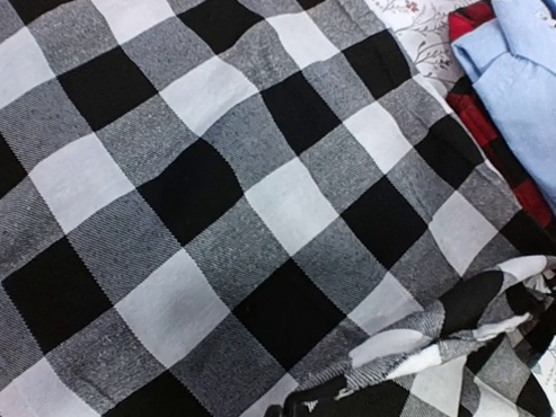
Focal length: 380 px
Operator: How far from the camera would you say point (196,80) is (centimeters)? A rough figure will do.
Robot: ~20 cm
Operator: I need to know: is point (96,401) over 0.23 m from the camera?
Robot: nope
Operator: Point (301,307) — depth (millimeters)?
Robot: ~182 mm
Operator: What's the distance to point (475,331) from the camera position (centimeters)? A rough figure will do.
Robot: ~15 cm
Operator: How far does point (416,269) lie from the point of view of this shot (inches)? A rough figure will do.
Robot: ~8 in
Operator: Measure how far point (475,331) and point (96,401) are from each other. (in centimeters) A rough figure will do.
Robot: ~17 cm
